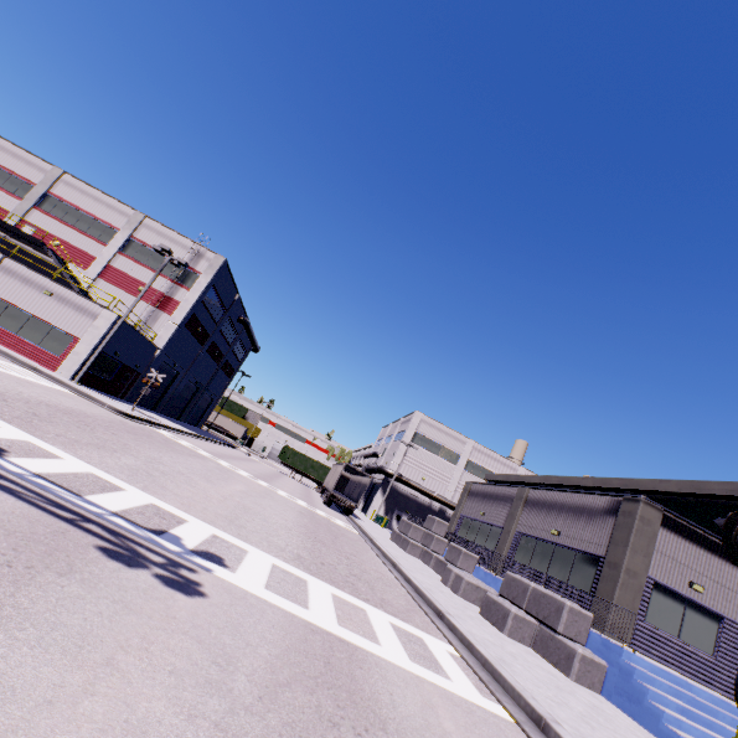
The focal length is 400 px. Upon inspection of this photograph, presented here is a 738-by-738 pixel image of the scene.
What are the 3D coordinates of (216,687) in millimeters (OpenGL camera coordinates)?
(-1360, -2861, -3511)

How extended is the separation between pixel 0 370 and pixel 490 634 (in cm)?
2035

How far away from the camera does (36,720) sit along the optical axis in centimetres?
240

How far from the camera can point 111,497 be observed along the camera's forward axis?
23.9 ft

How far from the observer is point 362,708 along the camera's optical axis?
14.4 ft

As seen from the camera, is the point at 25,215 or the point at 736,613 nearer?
the point at 736,613

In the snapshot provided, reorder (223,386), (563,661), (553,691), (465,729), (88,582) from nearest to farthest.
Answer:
1. (88,582)
2. (465,729)
3. (553,691)
4. (563,661)
5. (223,386)

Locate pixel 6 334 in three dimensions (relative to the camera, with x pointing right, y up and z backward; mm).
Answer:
(-22419, 2078, -25084)

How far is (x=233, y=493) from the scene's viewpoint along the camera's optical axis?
15.2 meters

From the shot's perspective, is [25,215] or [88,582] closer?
[88,582]

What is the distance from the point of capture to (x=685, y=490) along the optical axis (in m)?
21.6

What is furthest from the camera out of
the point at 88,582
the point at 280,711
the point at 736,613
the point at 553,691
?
the point at 736,613

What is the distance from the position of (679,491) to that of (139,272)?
1684 inches

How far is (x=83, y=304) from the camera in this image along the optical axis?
26230 millimetres

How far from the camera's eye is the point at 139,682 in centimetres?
312

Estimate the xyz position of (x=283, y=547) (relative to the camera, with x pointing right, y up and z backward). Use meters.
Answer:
(-2.23, -4.70, -10.33)

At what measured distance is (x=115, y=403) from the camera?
81.2 ft

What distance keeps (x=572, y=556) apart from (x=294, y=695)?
16.8m

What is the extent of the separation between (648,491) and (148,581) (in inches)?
1115

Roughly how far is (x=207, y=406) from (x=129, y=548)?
53406 mm

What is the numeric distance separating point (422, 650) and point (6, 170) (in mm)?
48751

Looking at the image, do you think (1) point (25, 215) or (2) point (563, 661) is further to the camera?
(1) point (25, 215)

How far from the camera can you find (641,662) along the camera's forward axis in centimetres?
1071
